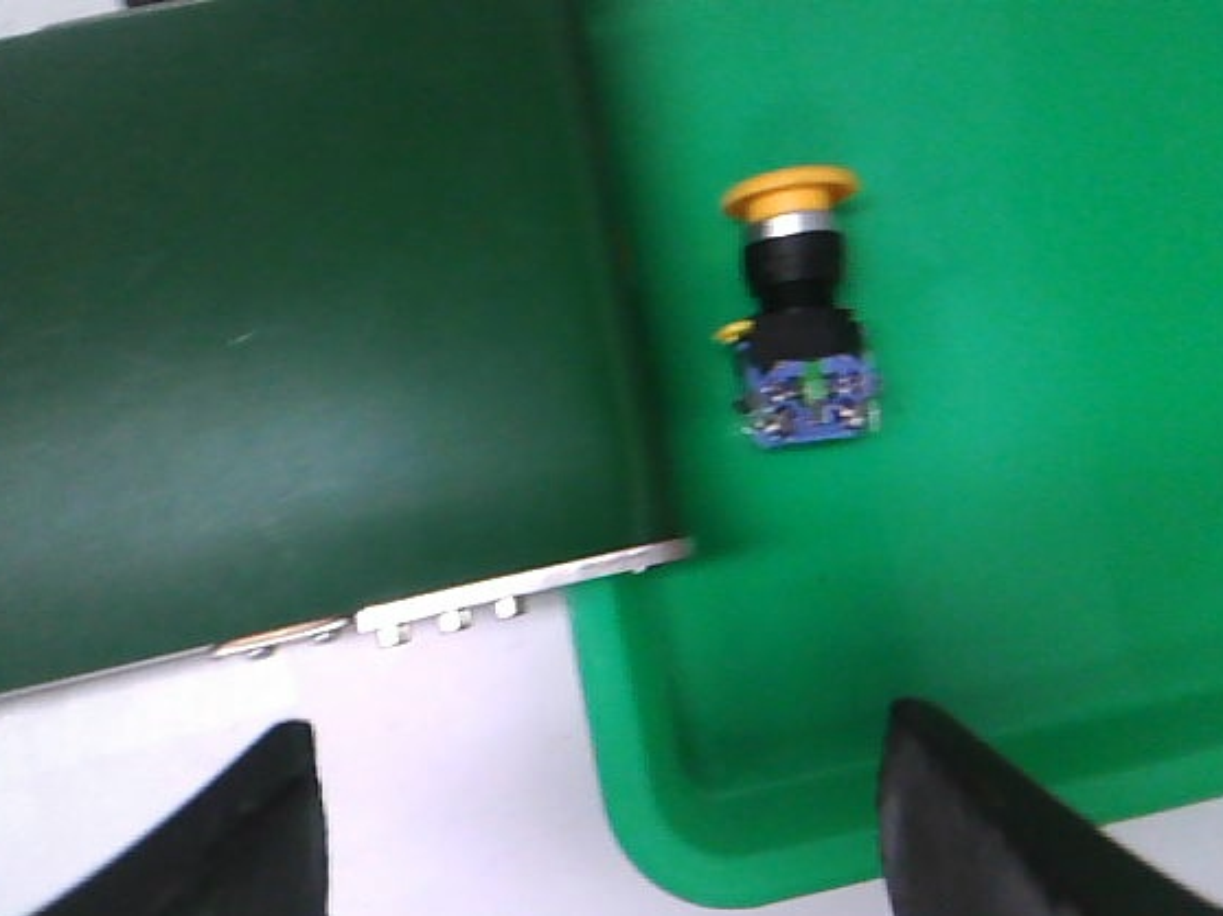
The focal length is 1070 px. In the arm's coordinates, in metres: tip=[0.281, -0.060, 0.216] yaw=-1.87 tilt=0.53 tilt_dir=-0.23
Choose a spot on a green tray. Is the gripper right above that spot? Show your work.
Green tray: pixel (1057, 553)
Spot straight below the gripper: (641, 727)
Offset right in the image ≈ 0.127 m
Offset up in the image ≈ 0.047 m
Image right, in the arm's axes = (cos(yaw), sin(yaw)) = (cos(-1.87), sin(-1.87)) = (-0.295, -0.956)
Image up, in the arm's axes = (-sin(yaw), cos(yaw)) = (0.956, -0.295)
Move = offset right × image right + offset up × image up = 0.127 × (-0.295, -0.956) + 0.047 × (0.956, -0.295) = (0.007, -0.135) m
Target = tip + move = (0.281, -0.060) + (0.007, -0.135) = (0.288, -0.195) m
Length of the move = √(0.007² + (-0.135)²) = 0.135 m
Lined up (within 0.02 m)? 0.135 ≥ 0.02, so no
